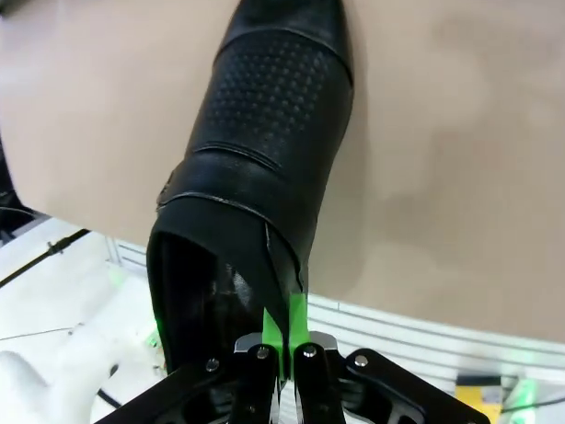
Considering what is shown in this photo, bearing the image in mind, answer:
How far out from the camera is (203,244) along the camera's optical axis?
0.11 metres

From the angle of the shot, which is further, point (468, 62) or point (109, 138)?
point (109, 138)

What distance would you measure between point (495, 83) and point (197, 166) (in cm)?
16.6

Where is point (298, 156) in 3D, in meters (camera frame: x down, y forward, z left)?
(-0.024, 0.146, -0.007)

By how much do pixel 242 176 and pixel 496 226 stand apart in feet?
0.55

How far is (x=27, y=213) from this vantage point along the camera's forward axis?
2349 millimetres

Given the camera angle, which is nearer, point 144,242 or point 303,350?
point 303,350

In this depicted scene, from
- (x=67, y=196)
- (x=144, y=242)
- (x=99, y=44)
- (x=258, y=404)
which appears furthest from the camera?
(x=67, y=196)

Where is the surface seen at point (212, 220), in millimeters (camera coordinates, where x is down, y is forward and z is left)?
(3, 116, 25)

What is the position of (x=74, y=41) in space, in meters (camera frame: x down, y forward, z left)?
(-0.185, 0.278, 0.223)

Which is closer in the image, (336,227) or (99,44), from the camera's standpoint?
(336,227)

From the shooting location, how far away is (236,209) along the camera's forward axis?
0.391 ft

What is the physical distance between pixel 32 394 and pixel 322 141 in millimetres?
601

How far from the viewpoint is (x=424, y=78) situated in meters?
0.17

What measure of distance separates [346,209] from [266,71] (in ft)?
0.38

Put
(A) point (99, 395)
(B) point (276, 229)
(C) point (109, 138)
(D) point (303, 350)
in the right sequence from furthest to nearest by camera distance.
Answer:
(A) point (99, 395) → (C) point (109, 138) → (B) point (276, 229) → (D) point (303, 350)

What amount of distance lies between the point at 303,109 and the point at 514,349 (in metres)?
0.43

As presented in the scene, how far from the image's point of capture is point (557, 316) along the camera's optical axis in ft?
0.60

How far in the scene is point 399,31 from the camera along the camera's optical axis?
16.6cm

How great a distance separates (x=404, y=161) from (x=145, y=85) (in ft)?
0.72

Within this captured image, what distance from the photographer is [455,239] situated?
203 millimetres

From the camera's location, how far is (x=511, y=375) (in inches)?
14.32

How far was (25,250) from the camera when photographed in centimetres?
131.6
